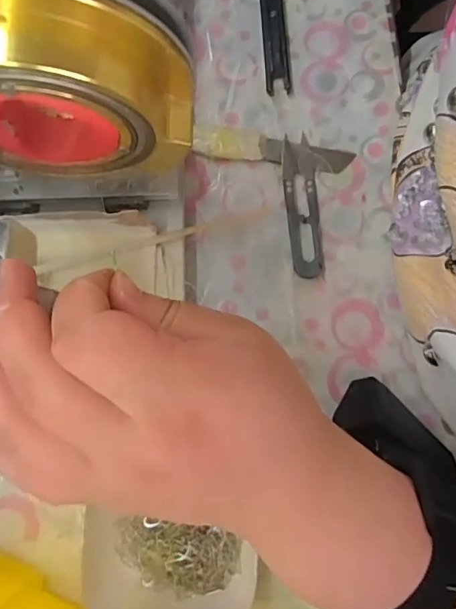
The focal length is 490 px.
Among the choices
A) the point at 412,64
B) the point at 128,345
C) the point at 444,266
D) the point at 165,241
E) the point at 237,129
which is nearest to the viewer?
the point at 128,345

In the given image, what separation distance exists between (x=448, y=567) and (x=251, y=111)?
0.944 ft

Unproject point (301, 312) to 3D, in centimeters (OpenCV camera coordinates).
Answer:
(4.9, 0.3, 32.9)

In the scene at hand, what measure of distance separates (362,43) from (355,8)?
0.03 metres

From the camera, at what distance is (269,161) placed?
13.24 inches

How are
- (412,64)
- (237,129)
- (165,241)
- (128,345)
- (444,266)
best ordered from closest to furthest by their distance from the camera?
(128,345), (444,266), (165,241), (237,129), (412,64)

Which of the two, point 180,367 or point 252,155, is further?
point 252,155

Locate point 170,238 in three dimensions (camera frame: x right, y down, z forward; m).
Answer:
(-0.036, -0.043, 0.308)

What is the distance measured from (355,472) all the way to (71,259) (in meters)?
0.20

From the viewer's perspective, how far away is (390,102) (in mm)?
340

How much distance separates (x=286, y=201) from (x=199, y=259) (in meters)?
0.07

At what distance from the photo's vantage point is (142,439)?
15.9 centimetres

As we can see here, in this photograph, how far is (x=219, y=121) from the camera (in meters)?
0.34

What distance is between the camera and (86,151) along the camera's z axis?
0.22m

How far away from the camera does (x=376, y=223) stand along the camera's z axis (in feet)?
1.08

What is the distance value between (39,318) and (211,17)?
290 millimetres

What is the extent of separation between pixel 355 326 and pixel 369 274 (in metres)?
0.04

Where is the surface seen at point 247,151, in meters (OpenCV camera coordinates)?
(0.014, -0.108, 0.336)

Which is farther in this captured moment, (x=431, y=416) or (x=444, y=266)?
(x=431, y=416)

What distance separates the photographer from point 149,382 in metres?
0.15

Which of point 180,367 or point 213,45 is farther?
point 213,45

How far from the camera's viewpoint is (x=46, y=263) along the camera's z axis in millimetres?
303

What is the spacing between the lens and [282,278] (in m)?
0.33
